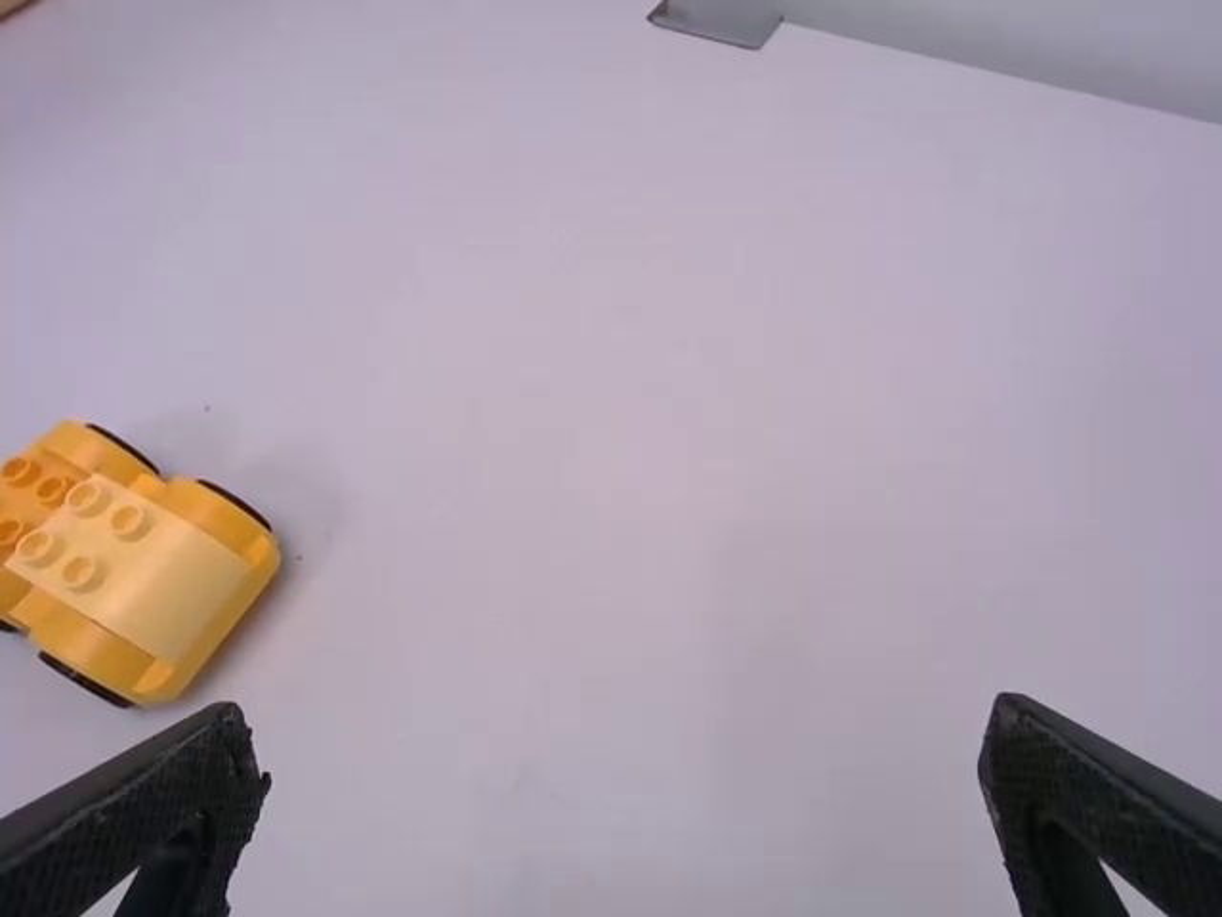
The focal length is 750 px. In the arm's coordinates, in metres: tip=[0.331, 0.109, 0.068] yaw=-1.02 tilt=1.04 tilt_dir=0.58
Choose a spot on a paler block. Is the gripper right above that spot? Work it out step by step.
Paler block: pixel (159, 591)
Spot straight below the gripper: (639, 849)
Gap right in the picture ≈ -0.121 m
Gap up in the picture ≈ 0.055 m
Picture right, in the arm's axes = (cos(yaw), sin(yaw)) = (cos(-1.02), sin(-1.02)) = (0.523, -0.852)
Picture up, in the arm's axes = (-sin(yaw), cos(yaw)) = (0.852, 0.523)
Move = gap right × picture right + gap up × picture up = -0.121 × (0.523, -0.852) + 0.055 × (0.852, 0.523) = (-0.016, 0.132) m
Target = tip + move = (0.331, 0.109) + (-0.016, 0.132) = (0.315, 0.241) m
Distance to move = √((-0.016)² + 0.132²) = 0.133 m
Lined up (within 0.02 m)? 0.133 ≥ 0.02, so no
